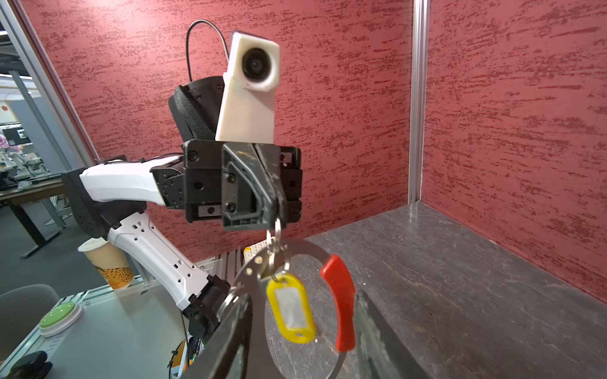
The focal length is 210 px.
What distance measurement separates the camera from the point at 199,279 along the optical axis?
1.410 ft

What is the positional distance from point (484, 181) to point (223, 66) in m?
0.803

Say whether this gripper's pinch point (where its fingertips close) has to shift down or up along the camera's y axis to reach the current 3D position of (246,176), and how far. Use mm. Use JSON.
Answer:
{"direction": "up", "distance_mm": 55}

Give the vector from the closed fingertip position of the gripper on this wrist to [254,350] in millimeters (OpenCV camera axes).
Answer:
(-31, 59, 54)

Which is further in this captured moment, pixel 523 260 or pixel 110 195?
pixel 523 260

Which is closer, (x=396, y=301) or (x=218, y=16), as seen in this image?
(x=396, y=301)

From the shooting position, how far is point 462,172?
0.675 metres

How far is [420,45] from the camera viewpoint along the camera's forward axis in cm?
68.7

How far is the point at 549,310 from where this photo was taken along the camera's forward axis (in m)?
0.426

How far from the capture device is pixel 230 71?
0.156 meters

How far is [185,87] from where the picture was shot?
0.225 meters

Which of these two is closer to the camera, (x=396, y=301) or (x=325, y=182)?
(x=396, y=301)

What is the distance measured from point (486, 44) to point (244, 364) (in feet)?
2.511

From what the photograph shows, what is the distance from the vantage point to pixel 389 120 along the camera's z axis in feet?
2.530

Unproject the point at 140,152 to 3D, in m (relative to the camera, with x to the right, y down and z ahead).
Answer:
(-0.455, -0.084, 0.608)

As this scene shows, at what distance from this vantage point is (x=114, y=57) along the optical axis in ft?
1.737

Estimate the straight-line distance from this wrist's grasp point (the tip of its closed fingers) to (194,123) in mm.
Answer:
210

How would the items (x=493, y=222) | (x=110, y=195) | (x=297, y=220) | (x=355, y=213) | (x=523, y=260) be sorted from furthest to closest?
(x=355, y=213), (x=493, y=222), (x=523, y=260), (x=110, y=195), (x=297, y=220)

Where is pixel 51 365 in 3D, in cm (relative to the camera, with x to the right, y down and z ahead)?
(-57.7, 39.6, 49.3)

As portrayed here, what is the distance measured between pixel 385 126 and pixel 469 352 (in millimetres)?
620

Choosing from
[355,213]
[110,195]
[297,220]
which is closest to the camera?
[297,220]

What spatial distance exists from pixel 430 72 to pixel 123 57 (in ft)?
2.914

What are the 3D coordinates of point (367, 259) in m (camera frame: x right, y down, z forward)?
(0.200, 0.210, 0.632)

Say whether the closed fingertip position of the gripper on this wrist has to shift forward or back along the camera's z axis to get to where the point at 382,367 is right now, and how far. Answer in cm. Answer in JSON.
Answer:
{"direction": "back", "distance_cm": 3.0}

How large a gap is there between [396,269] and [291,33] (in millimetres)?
685

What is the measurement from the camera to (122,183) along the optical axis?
1.100 ft

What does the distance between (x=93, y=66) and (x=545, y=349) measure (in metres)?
1.100
